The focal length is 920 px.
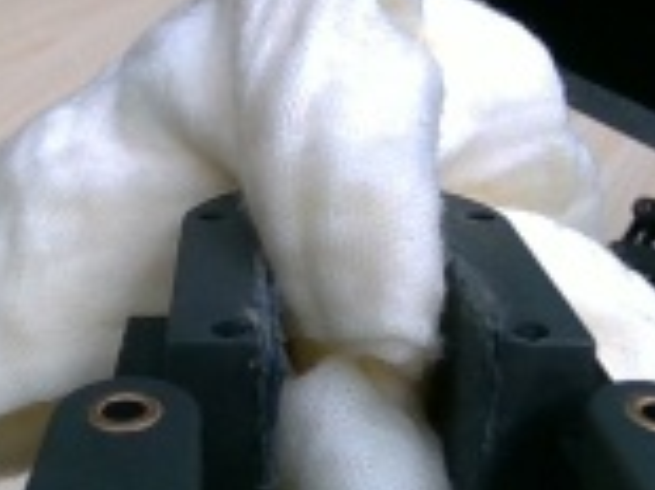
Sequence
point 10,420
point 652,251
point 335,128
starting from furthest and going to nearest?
point 652,251 > point 10,420 > point 335,128

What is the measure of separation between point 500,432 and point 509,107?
6.1 centimetres

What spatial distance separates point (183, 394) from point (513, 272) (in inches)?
1.35

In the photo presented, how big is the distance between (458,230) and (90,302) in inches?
1.87

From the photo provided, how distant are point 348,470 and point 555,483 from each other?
0.018 metres

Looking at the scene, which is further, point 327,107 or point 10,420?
point 10,420

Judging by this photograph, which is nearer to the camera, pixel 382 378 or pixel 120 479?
pixel 120 479

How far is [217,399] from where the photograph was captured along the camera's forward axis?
78 mm

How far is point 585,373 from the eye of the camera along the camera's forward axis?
0.078 metres

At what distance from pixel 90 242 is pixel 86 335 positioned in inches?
0.50

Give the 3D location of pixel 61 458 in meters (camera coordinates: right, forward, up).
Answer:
(-0.019, 0.065, -0.015)

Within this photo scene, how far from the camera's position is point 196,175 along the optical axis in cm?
11.0

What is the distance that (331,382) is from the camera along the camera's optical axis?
90mm

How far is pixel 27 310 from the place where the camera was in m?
0.116

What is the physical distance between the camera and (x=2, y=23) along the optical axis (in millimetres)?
488

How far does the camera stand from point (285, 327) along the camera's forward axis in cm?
9.4

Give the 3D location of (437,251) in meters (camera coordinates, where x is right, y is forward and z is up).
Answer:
(0.011, 0.091, -0.001)

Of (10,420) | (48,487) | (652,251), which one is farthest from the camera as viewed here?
(652,251)

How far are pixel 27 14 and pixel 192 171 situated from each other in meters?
0.434

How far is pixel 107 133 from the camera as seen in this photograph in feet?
0.378

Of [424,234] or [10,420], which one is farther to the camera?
[10,420]

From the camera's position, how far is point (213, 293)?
0.276 feet

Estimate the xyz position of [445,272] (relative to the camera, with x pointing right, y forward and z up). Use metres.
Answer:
(0.011, 0.091, -0.003)
